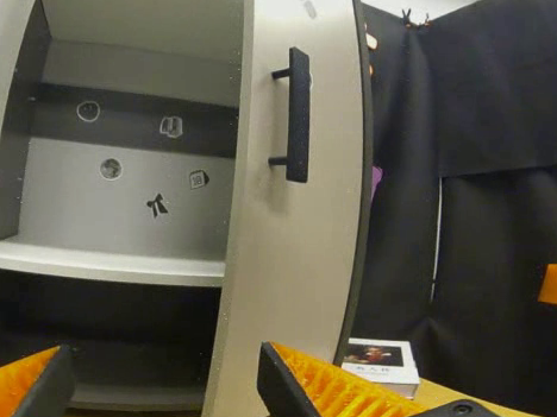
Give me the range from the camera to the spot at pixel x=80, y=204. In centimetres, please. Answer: Seen from the camera, the spot at pixel x=80, y=204 lies at a depth of 60.7 cm.
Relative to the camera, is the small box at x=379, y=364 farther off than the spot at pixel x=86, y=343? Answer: Yes.
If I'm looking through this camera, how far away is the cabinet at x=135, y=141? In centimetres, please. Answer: From where the picture was taken, the cabinet at x=135, y=141 is about 63.7 cm away.
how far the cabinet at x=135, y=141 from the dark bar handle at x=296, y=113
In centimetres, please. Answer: The segment joining the cabinet at x=135, y=141 and the dark bar handle at x=296, y=113 has a length of 37.6 cm.
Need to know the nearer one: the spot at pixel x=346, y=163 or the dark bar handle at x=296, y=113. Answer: Looking at the spot at pixel x=346, y=163 and the dark bar handle at x=296, y=113, what sits nearer the lens is the dark bar handle at x=296, y=113.
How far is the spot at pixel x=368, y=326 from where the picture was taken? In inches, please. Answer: In this image, the depth of the spot at pixel x=368, y=326 is roughly 42.6 in.
